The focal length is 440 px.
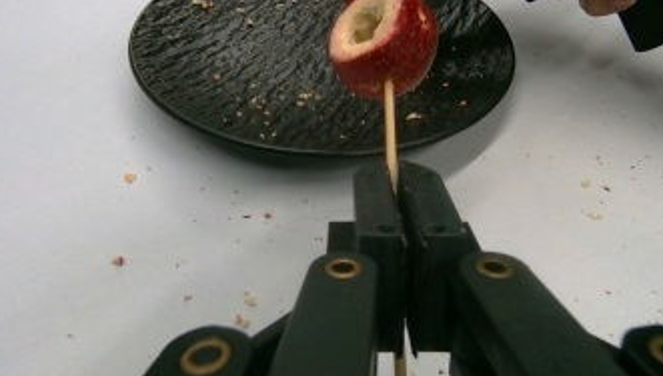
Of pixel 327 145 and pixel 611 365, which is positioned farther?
pixel 327 145

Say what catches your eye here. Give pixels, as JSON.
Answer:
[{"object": "thin wooden skewer", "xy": [389, 131]}]

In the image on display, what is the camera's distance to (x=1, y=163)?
7.85 inches

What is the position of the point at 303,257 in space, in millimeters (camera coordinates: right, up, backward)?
(-11, -27, -172)

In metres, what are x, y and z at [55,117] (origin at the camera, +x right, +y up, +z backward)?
(-0.138, 0.036, -0.221)

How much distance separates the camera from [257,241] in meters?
0.176

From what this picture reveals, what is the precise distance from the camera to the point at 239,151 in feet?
0.683

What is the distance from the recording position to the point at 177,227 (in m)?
0.179

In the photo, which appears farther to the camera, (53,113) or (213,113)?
(53,113)

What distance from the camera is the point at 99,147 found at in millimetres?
208

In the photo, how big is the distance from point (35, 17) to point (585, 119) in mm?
342

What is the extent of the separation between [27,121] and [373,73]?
0.191 metres

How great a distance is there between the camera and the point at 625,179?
0.666 ft

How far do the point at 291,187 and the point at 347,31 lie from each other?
0.289ft

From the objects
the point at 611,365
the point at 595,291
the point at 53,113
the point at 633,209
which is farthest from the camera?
the point at 53,113

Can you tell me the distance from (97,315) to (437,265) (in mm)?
131

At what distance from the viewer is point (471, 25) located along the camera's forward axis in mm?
257

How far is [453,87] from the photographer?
221 millimetres
